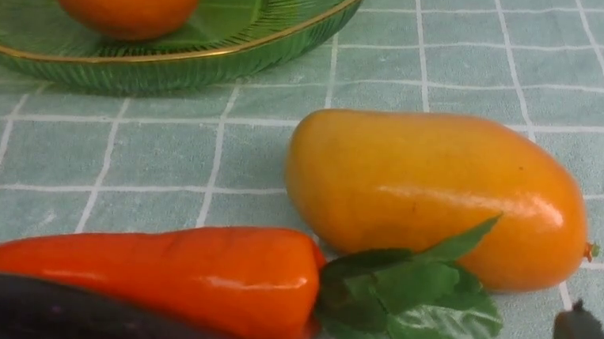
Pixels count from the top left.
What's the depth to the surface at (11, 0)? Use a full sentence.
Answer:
Along the camera's viewing axis, the surface at (11, 0) is 0.431 metres out.
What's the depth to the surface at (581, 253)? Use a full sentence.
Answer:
Along the camera's viewing axis, the surface at (581, 253) is 0.246 metres out.
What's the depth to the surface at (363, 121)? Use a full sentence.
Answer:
Along the camera's viewing axis, the surface at (363, 121) is 0.275 metres out.
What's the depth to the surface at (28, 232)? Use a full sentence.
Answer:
Along the camera's viewing axis, the surface at (28, 232) is 0.305 metres out.
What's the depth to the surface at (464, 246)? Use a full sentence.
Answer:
Along the camera's viewing axis, the surface at (464, 246) is 0.236 metres out.
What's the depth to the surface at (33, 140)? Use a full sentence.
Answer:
Along the camera's viewing axis, the surface at (33, 140) is 0.349 metres out.
